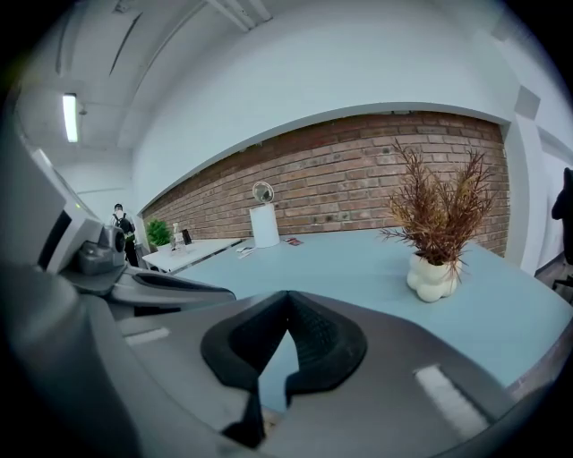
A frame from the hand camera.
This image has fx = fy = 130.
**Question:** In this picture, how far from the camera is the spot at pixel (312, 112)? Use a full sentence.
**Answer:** The picture puts the spot at pixel (312, 112) at a depth of 57.5 cm.

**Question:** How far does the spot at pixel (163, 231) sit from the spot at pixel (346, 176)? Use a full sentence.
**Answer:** From the spot at pixel (346, 176) to the spot at pixel (163, 231) it is 121.0 cm.

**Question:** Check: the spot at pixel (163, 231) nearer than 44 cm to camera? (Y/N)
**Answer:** N

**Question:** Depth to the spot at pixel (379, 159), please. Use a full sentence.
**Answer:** From the lens, the spot at pixel (379, 159) is about 61.6 cm away.

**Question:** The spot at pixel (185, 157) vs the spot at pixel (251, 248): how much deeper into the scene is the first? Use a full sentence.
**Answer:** The additional distance from the camera to the spot at pixel (185, 157), beyond the spot at pixel (251, 248), is 28.7 cm.

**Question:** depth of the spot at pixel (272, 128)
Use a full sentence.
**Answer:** Along the camera's viewing axis, the spot at pixel (272, 128) is 66.7 cm out.

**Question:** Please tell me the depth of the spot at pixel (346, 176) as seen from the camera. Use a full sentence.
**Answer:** In this image, the depth of the spot at pixel (346, 176) is roughly 70.3 cm.

